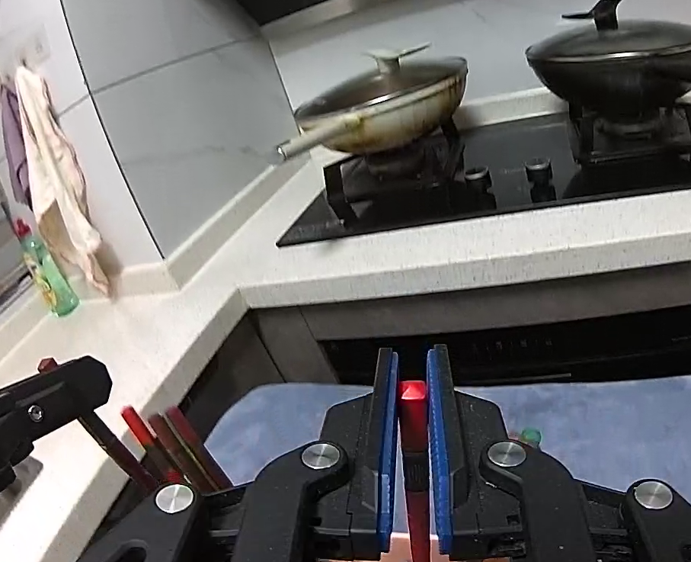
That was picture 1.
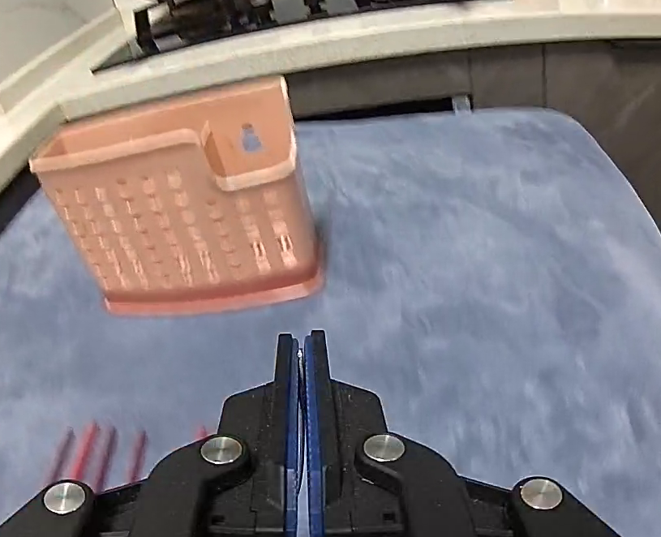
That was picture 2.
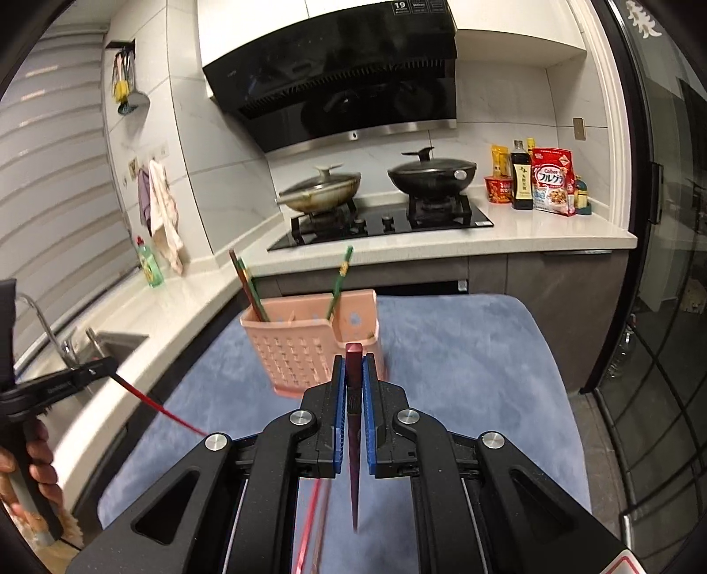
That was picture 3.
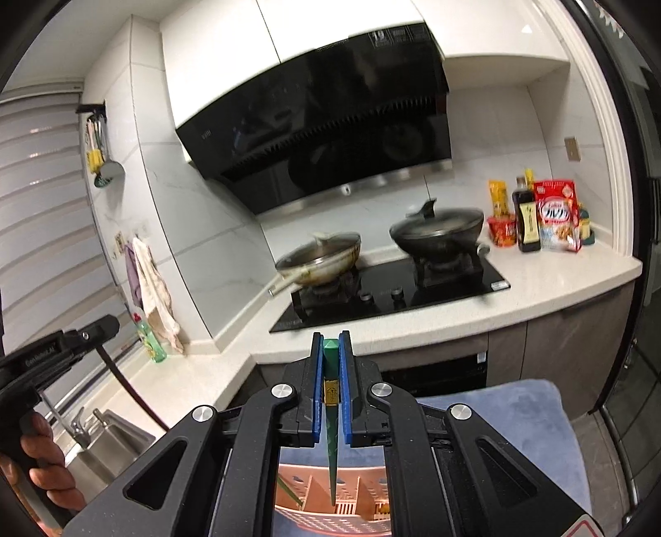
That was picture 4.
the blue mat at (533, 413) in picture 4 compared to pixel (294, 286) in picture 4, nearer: The blue mat at (533, 413) in picture 4
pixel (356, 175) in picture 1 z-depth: 0.867 m
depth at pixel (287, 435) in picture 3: 0.066 m
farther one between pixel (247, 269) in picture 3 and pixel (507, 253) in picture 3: Pixel (247, 269) in picture 3
